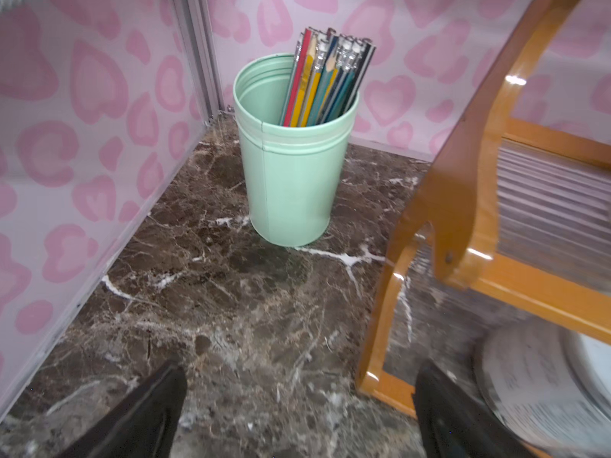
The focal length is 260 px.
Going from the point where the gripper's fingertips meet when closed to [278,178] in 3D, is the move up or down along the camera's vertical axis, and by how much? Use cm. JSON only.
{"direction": "up", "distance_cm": 9.1}

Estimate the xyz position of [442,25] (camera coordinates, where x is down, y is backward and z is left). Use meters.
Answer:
(-0.219, -0.299, -0.156)

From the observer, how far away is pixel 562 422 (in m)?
0.168

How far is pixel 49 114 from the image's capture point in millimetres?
236

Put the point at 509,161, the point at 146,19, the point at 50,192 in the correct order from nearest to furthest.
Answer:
the point at 509,161, the point at 50,192, the point at 146,19

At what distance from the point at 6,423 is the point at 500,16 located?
0.588m

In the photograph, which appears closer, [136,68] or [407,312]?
[407,312]

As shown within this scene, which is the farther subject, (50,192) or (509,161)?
(50,192)

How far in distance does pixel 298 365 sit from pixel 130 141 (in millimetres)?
329

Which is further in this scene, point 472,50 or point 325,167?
point 472,50

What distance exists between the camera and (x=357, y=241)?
319 millimetres

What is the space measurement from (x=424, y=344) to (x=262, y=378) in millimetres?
162

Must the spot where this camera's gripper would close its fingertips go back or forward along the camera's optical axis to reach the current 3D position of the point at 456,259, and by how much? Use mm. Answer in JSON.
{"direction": "forward", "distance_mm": 30}

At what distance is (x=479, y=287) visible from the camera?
12.6 centimetres

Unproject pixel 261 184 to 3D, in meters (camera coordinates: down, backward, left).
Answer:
(-0.038, -0.233, 0.040)

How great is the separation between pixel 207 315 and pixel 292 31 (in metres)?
0.358

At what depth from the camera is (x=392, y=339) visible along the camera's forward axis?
0.852ft

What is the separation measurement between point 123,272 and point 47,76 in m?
0.187

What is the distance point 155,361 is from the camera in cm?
23.4

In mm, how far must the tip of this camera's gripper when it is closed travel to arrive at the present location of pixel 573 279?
141

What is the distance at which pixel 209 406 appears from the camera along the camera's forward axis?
0.220m

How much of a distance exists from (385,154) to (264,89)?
229 millimetres

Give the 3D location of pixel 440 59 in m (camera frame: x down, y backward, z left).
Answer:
(-0.199, -0.326, -0.169)

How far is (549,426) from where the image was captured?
7.08 inches

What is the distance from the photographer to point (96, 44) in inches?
10.27

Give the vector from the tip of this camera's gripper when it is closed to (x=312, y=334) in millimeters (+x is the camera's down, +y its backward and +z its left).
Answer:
(49, -162, -10)

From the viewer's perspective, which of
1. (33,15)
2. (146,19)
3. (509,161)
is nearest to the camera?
(509,161)
